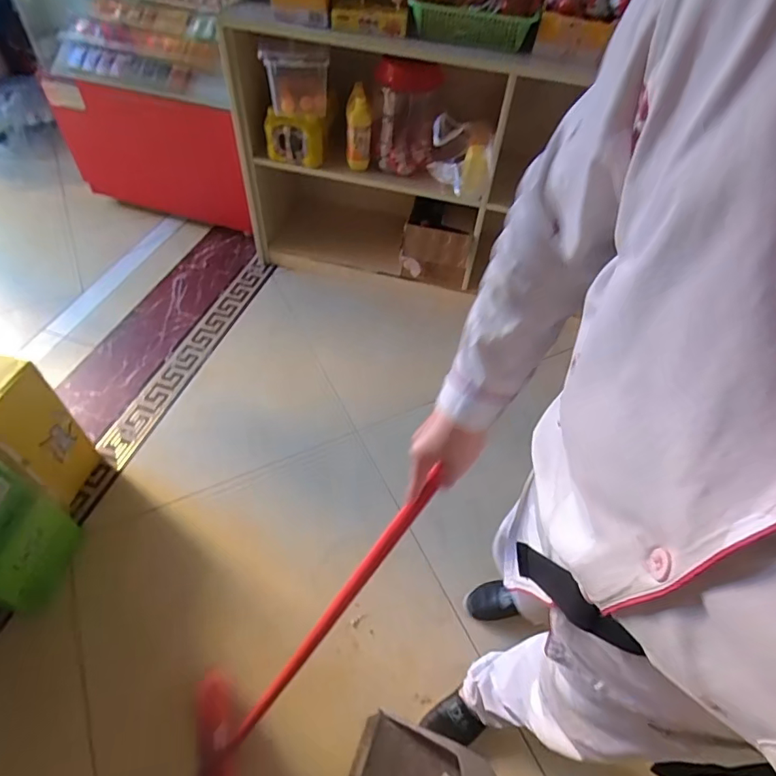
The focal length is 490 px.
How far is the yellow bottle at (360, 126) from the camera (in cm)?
151.8
